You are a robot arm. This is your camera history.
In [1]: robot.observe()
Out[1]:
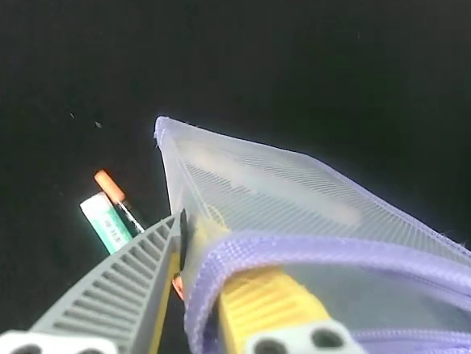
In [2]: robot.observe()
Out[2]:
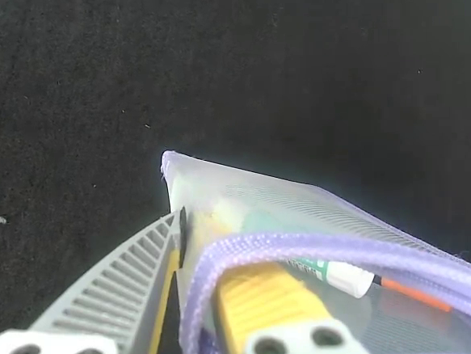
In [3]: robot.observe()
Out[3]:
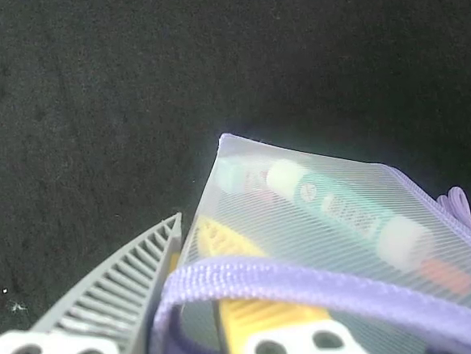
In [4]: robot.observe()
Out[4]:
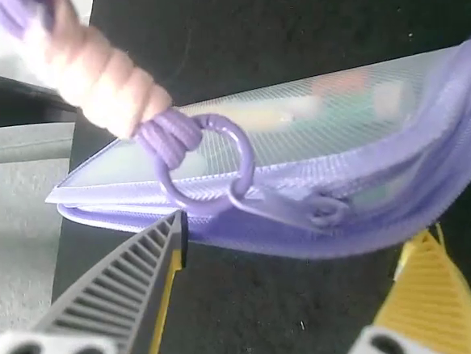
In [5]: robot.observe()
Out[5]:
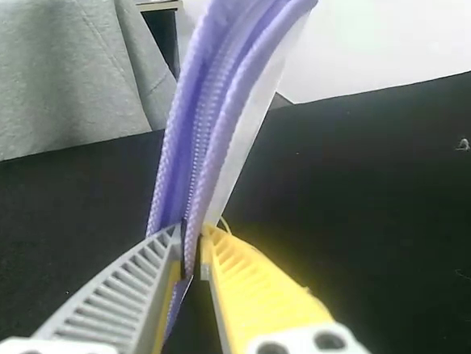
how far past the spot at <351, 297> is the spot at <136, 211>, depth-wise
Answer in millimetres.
About 79 mm.
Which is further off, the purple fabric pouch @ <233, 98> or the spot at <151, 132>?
The spot at <151, 132>.
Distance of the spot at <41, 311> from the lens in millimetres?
About 253 mm.
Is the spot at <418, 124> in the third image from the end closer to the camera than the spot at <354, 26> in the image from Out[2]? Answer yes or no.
Yes.
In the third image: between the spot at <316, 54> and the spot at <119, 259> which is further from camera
The spot at <316, 54>.
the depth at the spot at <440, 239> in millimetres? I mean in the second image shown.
About 334 mm.
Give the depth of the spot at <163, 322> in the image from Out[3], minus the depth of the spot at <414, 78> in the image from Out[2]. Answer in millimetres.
-241 mm.
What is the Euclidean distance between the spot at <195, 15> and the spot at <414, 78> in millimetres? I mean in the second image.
About 199 mm.
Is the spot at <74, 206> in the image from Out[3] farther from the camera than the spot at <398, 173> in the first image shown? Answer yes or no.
No.
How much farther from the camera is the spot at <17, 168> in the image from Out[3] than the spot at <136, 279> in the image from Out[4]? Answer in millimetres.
203 mm.
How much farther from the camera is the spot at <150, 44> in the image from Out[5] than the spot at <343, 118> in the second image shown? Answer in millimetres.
167 mm.
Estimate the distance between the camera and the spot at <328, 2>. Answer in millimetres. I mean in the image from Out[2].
About 311 mm.
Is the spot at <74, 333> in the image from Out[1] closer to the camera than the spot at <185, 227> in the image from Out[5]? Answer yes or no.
Yes.
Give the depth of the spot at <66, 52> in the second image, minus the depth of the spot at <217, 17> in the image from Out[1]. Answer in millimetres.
-52 mm.
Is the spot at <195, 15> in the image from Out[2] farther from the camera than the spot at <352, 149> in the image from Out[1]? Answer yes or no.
No.
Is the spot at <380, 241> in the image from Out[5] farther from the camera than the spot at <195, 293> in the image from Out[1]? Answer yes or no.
Yes.
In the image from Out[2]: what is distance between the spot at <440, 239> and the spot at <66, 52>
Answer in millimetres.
About 344 mm.
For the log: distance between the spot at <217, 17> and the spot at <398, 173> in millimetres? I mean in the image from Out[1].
About 214 mm.
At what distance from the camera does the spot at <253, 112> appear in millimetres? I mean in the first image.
About 315 mm.
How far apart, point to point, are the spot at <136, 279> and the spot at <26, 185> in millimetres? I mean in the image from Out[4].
About 477 mm.
